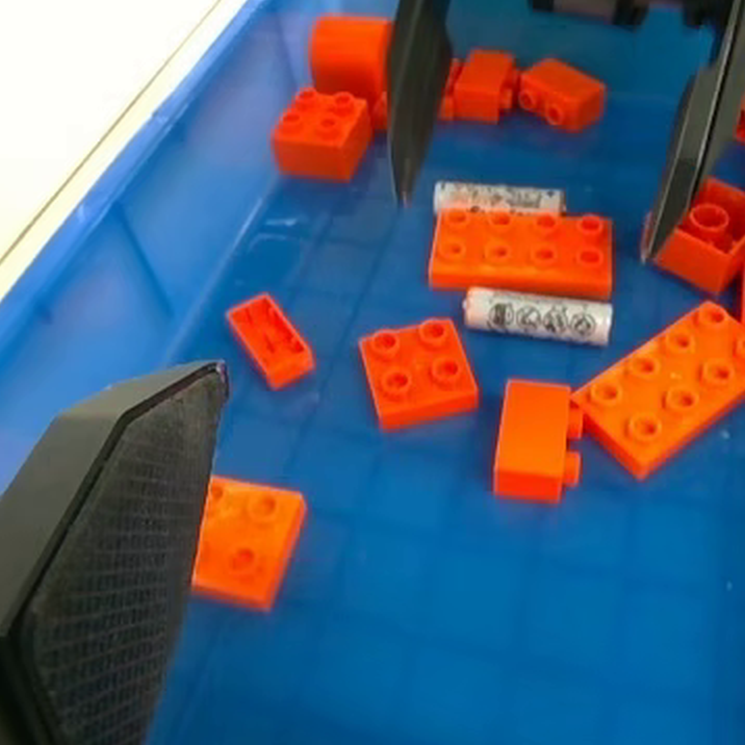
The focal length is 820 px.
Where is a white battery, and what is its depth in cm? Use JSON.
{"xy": [560, 319], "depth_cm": 25.8}
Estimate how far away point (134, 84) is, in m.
0.383
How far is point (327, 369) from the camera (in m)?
0.261
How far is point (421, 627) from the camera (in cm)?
20.8
